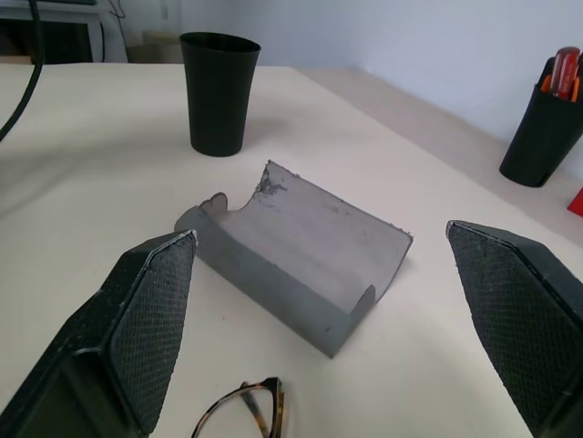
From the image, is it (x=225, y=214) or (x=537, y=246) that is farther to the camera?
(x=225, y=214)

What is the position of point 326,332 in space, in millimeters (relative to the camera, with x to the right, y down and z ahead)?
(24, 69, 220)

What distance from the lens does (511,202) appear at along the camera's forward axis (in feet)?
1.43

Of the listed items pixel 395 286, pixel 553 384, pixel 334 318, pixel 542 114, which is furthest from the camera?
pixel 542 114

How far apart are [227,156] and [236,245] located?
7.32 inches

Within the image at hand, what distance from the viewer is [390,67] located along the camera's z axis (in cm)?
78.0

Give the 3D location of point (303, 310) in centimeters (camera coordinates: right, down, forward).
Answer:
(1.0, 5.8, 22.8)

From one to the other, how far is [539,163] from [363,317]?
15.55 inches

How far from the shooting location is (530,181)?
0.49 meters

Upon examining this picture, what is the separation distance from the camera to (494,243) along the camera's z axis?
0.08 meters

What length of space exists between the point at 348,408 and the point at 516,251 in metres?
0.16

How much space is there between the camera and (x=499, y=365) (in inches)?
3.01

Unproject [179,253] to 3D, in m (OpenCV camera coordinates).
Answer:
(-0.026, 0.008, 0.088)

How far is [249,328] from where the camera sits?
23.0 centimetres

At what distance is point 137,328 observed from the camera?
0.06 metres

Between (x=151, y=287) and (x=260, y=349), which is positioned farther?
(x=260, y=349)

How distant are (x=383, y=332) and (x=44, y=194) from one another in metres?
0.29

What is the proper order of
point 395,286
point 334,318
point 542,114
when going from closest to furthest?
1. point 334,318
2. point 395,286
3. point 542,114

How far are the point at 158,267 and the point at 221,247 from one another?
181 mm

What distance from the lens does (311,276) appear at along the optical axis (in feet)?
0.90

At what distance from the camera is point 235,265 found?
0.821 feet

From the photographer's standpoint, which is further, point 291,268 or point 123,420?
point 291,268

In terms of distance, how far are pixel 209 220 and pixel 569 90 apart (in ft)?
1.48
